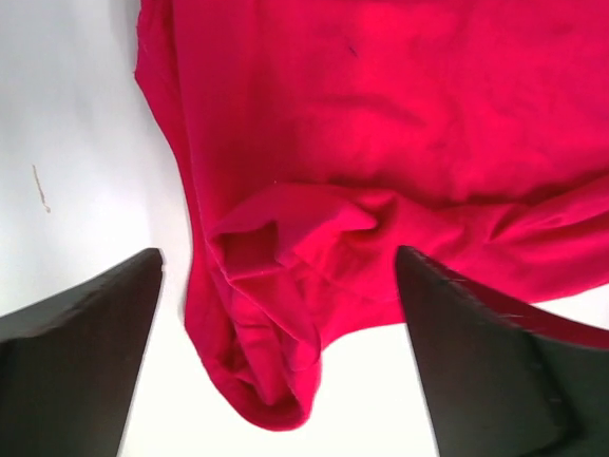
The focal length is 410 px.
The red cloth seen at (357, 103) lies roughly 8.5 cm from the fingertips.
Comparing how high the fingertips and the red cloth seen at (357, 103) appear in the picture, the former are lower.
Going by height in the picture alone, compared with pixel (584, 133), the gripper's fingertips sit lower.
